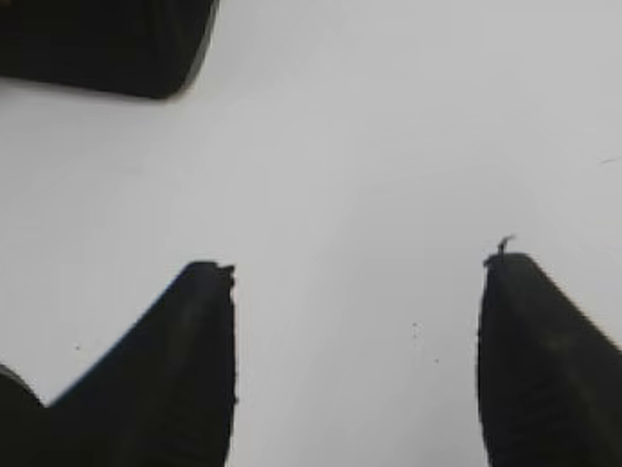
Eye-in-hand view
Prompt: Who's farther from the camera here, the spot at 141,378 or the spot at 139,173?
Response: the spot at 139,173

Prompt: How far away does the spot at 444,227 sit from the point where this was shot?
Response: 37.1cm

Prompt: From where this photo was taken, how far away is the spot at 220,33?
Response: 41.3cm

Prompt: Now find how far the spot at 141,378 is from the spot at 444,227.
Response: 29.2cm

Prompt: Tell me how far into the scene the spot at 87,326 sits, measured from the camera.
Response: 35.2cm

Prompt: If I drew a straight line from the spot at 139,173 to the spot at 220,33, how long would it be?
Response: 8.2cm

Prompt: How far away from the viewer does the spot at 585,282 sit?
Response: 36.1cm

